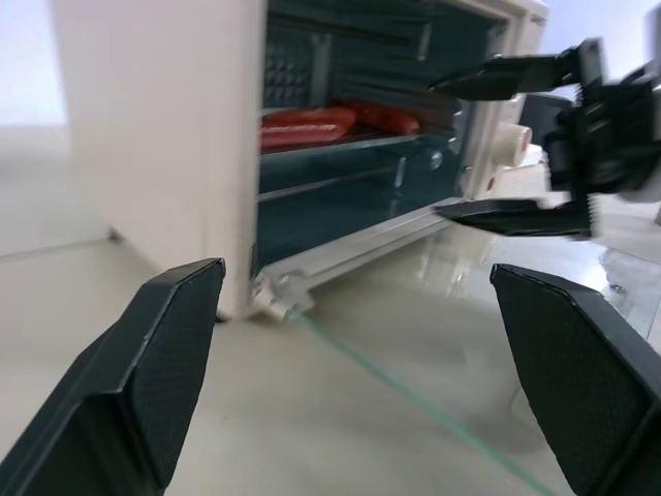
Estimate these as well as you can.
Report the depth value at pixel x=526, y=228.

Estimated at 21.3 cm.

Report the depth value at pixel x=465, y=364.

Estimated at 22.3 cm.

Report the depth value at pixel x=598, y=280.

Estimated at 32.6 cm.

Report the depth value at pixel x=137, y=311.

Estimated at 6.9 cm.

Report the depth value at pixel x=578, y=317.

Estimated at 7.0 cm.

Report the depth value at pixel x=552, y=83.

Estimated at 23.7 cm.

